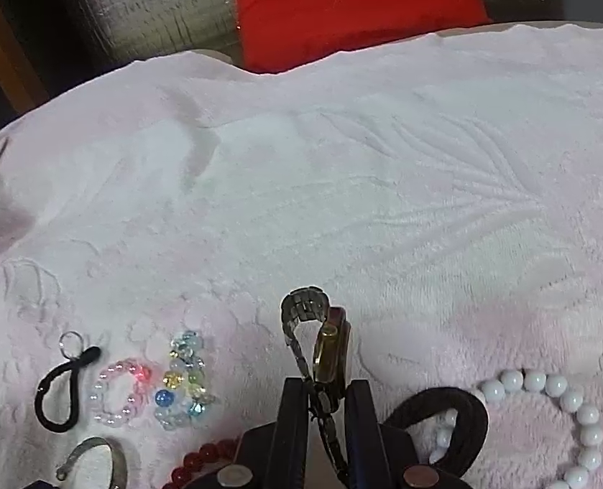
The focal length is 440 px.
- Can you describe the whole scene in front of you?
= Several small accessories, including beaded bracelets and black bands, are laid out on a pale pink and white plush cloth. A wristwatch with a metal band is between the dark fingers of the gripper. Something bright red is visible beyond the far edge of the cloth.
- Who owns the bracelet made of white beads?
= Can't tell from the photo.
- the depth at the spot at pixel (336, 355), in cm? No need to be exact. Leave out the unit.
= 12
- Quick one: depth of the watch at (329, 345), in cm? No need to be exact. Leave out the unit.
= 13
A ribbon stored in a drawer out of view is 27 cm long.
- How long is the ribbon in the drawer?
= 27 cm.
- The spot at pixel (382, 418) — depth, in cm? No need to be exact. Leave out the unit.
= 17
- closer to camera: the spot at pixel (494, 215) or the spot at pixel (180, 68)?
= spot at pixel (494, 215)
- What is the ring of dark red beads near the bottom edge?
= It looks like a beaded bracelet.
